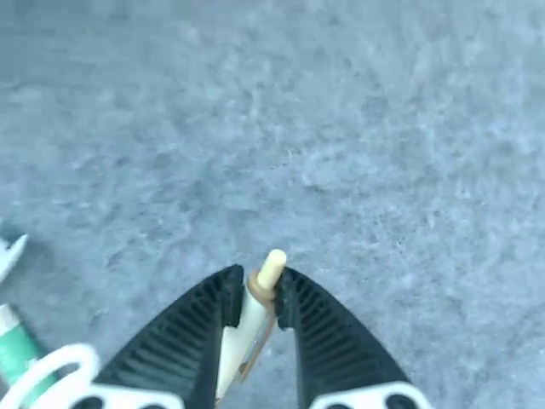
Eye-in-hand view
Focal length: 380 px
distance from camera to the spot at 278,41? Tell me briefly.
It's roughly 145 millimeters from the lens.
Could you work out the distance between the spot at 181,79 and the spot at 187,190? Tell me briefly.
46 millimeters
Distance of the spot at 375,306 from the lens? Tell me briefly.
Roughly 170 millimeters from the viewpoint.
Looking at this photo, what's the depth of the spot at 181,79? Tell me briefly.
154 millimeters from the camera.
How far apart, point to point, are the spot at 375,306 and the spot at 352,194? Tell me briefly.
Somewhere around 52 millimeters.
